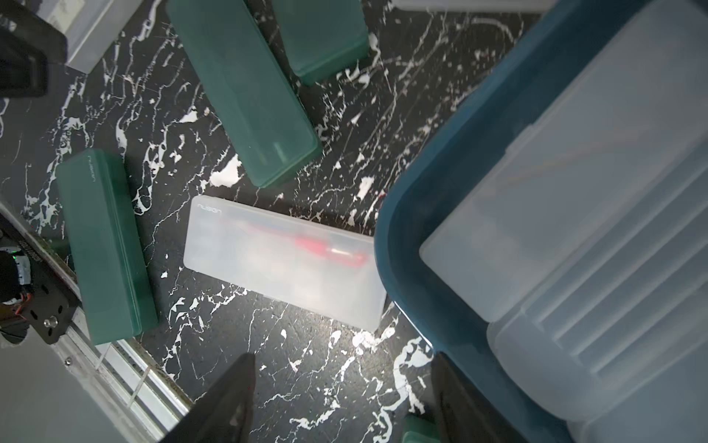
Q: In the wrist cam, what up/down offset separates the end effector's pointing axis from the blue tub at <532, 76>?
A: Offset is 9.5 cm up.
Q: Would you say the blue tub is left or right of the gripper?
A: Looks like right.
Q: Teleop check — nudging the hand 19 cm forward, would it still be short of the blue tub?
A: no
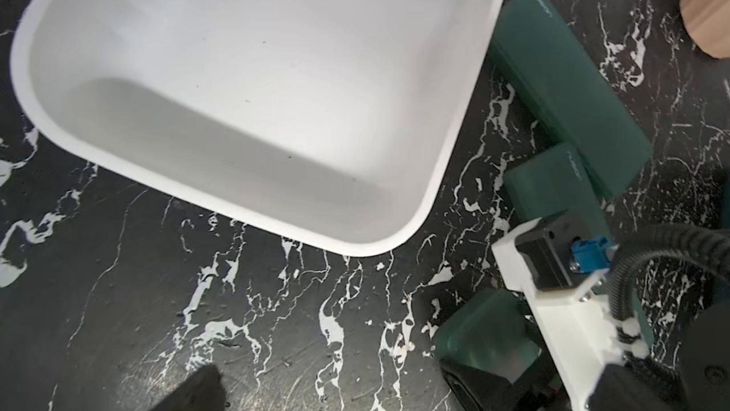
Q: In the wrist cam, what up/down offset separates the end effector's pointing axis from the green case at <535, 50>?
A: Offset is 2.3 cm up.
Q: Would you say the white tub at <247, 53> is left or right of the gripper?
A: Looks like left.
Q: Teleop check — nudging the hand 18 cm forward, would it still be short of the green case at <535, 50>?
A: yes
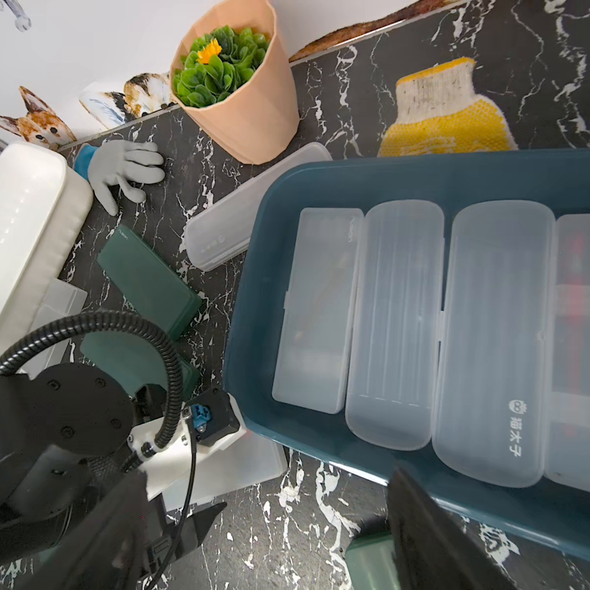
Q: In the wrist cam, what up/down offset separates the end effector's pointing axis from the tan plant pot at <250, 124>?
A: Offset is 8.6 cm up.
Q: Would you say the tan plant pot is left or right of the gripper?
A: Looks like left.
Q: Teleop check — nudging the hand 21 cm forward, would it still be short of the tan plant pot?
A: yes
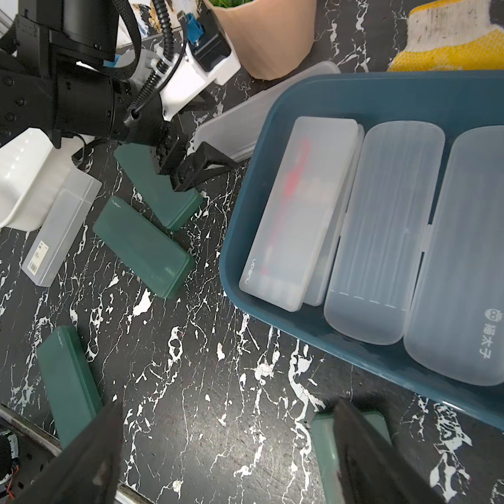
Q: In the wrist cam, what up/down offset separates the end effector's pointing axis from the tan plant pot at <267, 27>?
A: Offset is 16.5 cm up.
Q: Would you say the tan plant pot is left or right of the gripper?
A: Looks like right.
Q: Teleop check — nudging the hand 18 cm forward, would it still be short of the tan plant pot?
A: yes
